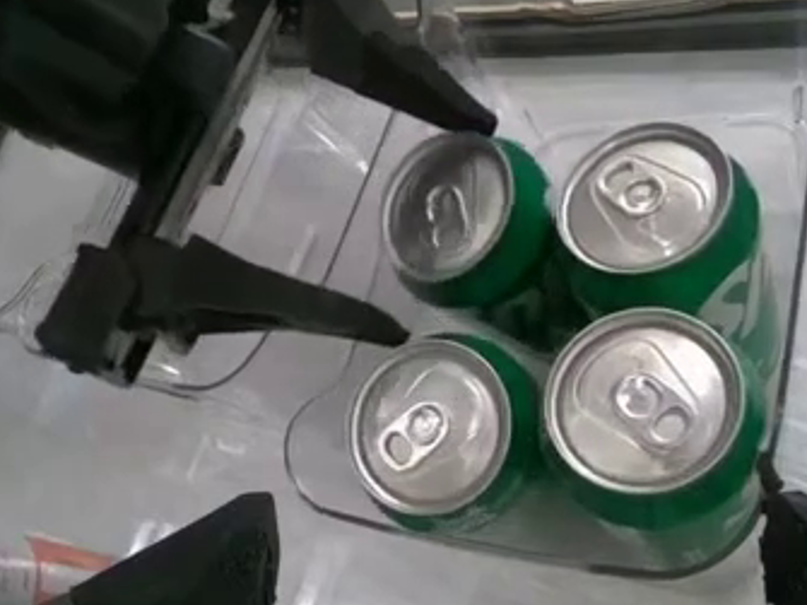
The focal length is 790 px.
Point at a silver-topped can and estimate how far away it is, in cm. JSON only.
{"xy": [661, 198], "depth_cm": 23.8}
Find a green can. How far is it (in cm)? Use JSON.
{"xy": [425, 485], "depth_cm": 17.8}
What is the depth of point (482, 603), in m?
0.35
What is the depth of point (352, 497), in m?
0.40
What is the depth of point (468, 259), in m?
0.25
